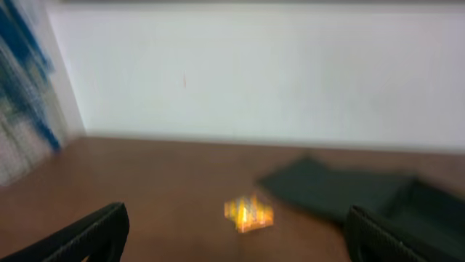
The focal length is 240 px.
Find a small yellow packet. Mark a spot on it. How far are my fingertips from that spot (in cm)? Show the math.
Where the fingertips would meet: at (232, 215), depth: about 9.5 cm
Small yellow packet: at (245, 211), depth: about 41.5 cm
Ahead = object depth - fingertip depth = 41.5 - 9.5 = 32.0 cm
Right of the fingertips: about 2.1 cm
Down from the fingertips: about 10.7 cm
Straight-line distance = sqrt(ahead^2 + right^2 + down^2) = sqrt(32.0^2 + 2.1^2 + 10.7^2) = 33.8 cm
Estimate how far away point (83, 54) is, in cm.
65.6
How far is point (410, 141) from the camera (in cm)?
65.8
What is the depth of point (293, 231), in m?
0.417
